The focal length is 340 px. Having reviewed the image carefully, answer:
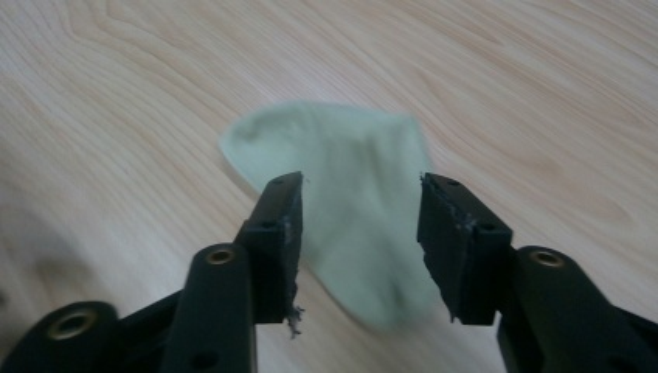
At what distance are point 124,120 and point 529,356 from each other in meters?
0.223

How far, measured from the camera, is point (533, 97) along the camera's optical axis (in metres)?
0.209

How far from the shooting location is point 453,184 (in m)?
0.096

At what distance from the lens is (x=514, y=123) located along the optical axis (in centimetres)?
20.2

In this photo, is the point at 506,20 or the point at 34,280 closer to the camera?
the point at 34,280

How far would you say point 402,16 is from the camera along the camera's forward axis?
23.6 cm

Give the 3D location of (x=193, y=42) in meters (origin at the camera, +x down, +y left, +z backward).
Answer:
(-0.096, 0.090, -0.225)

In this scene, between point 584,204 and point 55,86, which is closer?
point 584,204

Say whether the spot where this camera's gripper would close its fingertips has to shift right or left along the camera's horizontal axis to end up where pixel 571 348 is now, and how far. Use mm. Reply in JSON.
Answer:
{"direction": "right", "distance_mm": 26}

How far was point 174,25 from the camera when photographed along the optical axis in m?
0.231

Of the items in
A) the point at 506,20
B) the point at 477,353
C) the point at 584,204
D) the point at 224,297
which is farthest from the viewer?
the point at 506,20

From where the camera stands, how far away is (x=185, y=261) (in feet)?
0.553

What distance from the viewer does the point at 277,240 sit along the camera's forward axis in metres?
0.074

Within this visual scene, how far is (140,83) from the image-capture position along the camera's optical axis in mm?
211

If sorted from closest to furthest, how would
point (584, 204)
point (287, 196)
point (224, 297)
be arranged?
point (224, 297) < point (287, 196) < point (584, 204)

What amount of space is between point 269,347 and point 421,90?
0.550ft

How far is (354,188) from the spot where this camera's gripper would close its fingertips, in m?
0.062

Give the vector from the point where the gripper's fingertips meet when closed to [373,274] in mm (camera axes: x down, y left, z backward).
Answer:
(35, -12, -48)

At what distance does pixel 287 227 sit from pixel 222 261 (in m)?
0.017

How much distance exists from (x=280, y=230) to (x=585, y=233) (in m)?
0.178

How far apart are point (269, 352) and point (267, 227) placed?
0.338 ft

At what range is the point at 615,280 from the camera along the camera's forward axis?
0.166 meters

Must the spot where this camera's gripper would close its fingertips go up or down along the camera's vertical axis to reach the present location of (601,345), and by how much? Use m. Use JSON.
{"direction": "down", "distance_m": 0.017}

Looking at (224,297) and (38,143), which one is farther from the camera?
(38,143)

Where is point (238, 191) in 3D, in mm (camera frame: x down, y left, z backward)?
(3, 49, -183)

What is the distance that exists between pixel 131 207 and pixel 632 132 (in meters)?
0.290

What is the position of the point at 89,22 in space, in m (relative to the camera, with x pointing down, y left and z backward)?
(-0.113, 0.165, -0.231)
